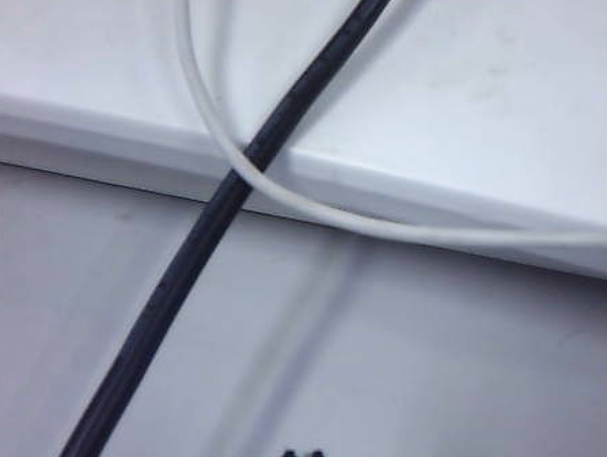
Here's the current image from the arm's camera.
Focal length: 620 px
Q: Looking at this photo, is the spot at pixel 448,127 or the spot at pixel 4,161 farther from where the picture was taken?
A: spot at pixel 4,161
Q: Looking at this photo, is the spot at pixel 564,199 or the spot at pixel 232,441 farther from where the picture was taken?
A: spot at pixel 232,441
Q: 23 cm: is the spot at pixel 437,333 farther than that from the camera? (Y/N)
A: N.
Q: How far off is the spot at pixel 351,327 from the spot at pixel 232,441? (in cm) Digits only.
A: 4.1
Q: Please tell me the depth of the spot at pixel 351,327 as seen from the camera. (in cm) Digits only.
A: 16.5
Q: Is it more than 8.3 cm from the camera to the spot at pixel 470,26? (Y/N)
A: Y.
Q: What's the spatial distance between the spot at pixel 470,26 and the spot at pixel 4,161? (in cm) Digits only.
A: 14.3
